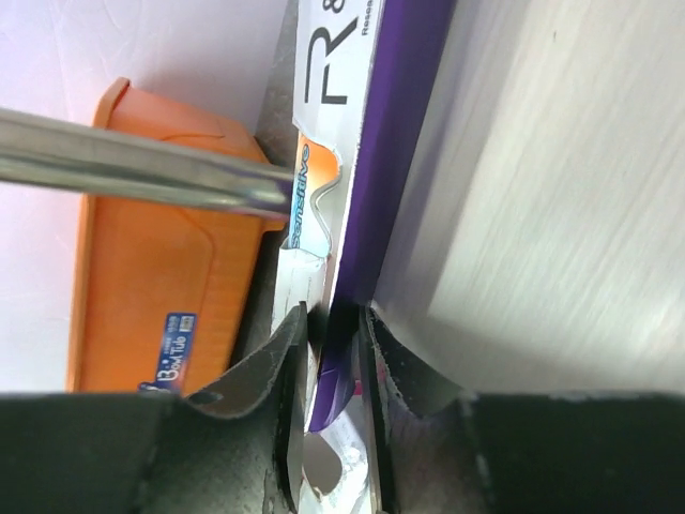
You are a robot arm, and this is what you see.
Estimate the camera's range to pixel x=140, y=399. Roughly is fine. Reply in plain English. Close to 3 cm.
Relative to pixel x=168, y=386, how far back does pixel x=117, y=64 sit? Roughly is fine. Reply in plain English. Roughly 7 cm farther from the camera.
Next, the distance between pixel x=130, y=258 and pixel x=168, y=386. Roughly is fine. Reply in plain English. Looks like 16 cm.
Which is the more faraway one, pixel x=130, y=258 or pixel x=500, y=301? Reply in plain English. Pixel x=130, y=258.
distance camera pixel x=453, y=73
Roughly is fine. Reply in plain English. About 14 cm from the camera.
